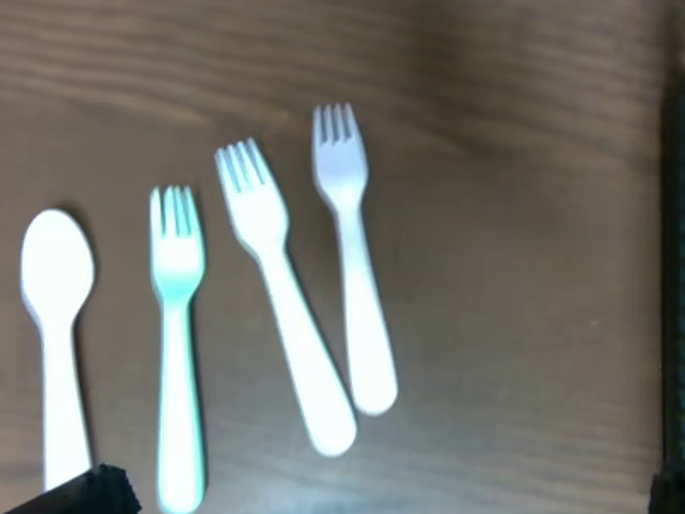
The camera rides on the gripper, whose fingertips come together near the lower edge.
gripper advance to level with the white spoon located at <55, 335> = 0.169m
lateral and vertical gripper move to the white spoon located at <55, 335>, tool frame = left by 0.166m / down by 0.065m
